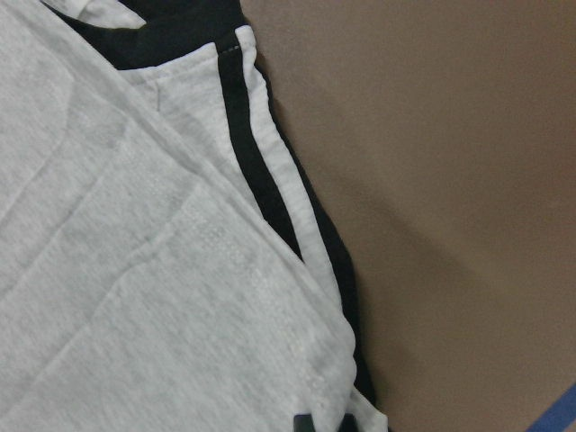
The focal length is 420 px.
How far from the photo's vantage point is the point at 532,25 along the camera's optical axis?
0.178 meters

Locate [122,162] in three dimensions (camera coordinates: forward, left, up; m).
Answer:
(0.196, 0.078, 0.025)

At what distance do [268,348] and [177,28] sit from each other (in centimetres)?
15.2

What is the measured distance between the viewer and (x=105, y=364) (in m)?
0.192

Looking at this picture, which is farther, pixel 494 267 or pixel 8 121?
pixel 8 121

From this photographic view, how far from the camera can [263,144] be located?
0.183 m

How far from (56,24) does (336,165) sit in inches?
6.03

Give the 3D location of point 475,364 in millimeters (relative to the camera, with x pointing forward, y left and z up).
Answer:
(171, -77, -62)

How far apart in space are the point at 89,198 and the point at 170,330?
0.074 meters

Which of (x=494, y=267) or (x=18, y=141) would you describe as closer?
(x=494, y=267)

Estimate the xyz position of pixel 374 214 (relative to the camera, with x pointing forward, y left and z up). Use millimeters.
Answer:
(180, -37, 0)

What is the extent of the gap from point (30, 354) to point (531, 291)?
0.229 m

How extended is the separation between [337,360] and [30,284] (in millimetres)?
153

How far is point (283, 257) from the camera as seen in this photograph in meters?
0.173

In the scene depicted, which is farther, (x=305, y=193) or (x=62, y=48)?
(x=62, y=48)

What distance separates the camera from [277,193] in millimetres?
182

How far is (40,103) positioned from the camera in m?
0.204

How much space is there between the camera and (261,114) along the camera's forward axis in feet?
0.602

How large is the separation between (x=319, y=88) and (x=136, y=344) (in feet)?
0.468

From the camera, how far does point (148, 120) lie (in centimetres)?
19.3

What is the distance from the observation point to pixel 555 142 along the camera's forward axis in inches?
6.80
